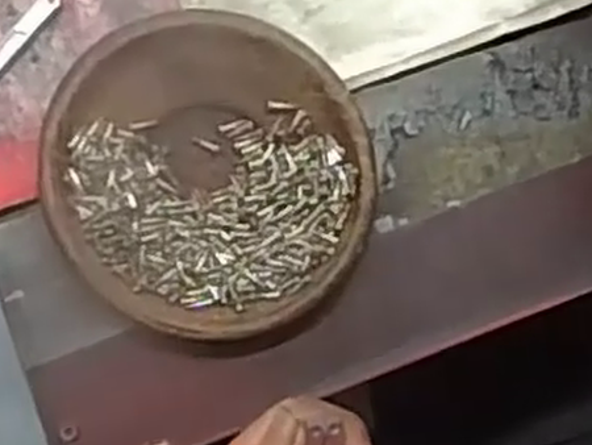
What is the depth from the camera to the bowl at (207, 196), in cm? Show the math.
Edge pixels: (37, 174), (377, 174)
Real span across the line of sight ~ 12.3 cm
Apparent span = 377 - 37 = 340 px
Focal length ~ 1010 px
Depth = focal length * real span / apparent span = 1010 * 12.3 / 340 = 36.5 cm
